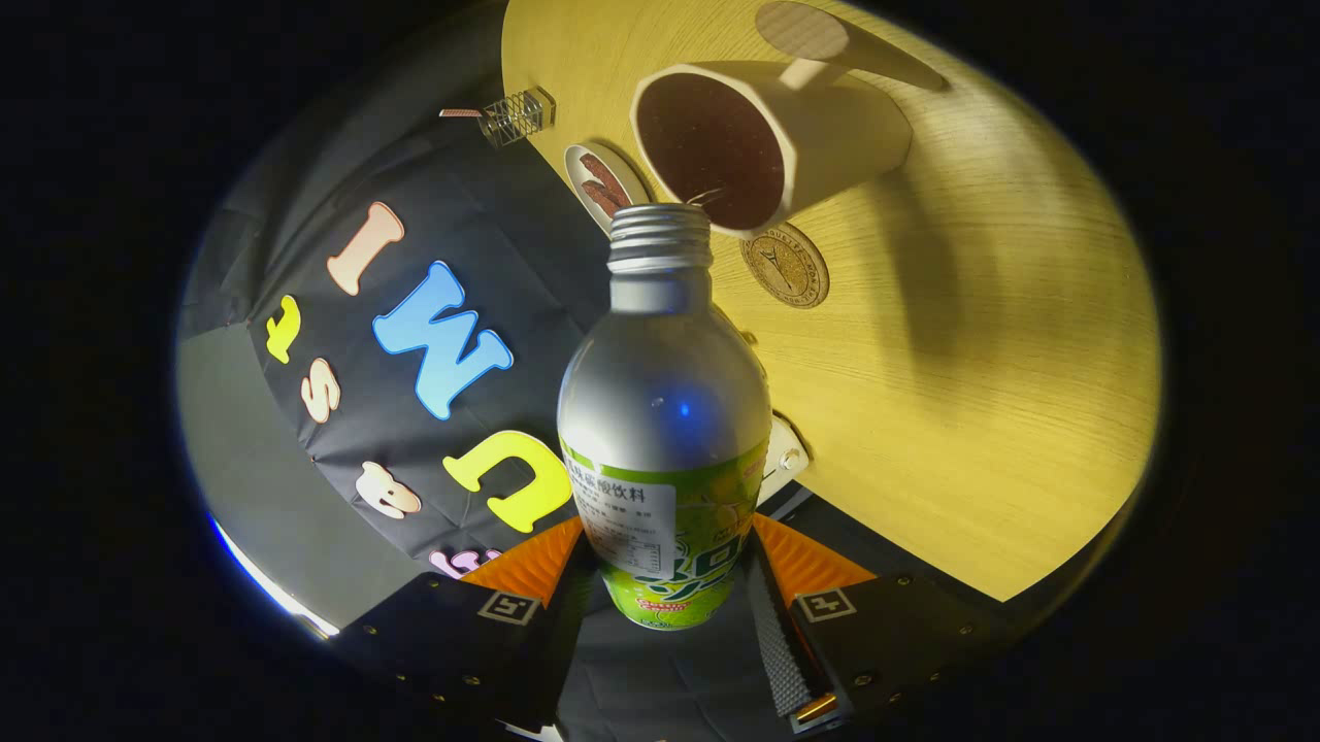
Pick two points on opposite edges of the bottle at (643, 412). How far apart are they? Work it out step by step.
Physical size ≈ 5.8 cm
Edge pixels: (559, 398), (768, 433)
Size in the image = √((768 - 559)² + (433 - 398)²) = 212 px
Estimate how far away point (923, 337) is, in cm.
18.2
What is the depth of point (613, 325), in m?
0.086
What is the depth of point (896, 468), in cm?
32.2
